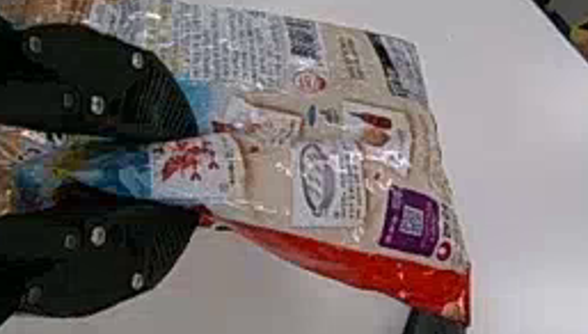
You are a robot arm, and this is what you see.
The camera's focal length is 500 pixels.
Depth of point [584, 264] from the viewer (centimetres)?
Estimated at 43.3 cm.
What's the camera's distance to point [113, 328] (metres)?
Point [113, 328] sits about 0.229 m away.
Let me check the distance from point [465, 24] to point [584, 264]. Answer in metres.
approx 0.248 m
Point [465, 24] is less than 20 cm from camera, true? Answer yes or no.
no
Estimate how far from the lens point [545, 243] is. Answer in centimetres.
It's roughly 40.8 cm from the lens.
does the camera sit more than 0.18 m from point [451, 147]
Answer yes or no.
yes
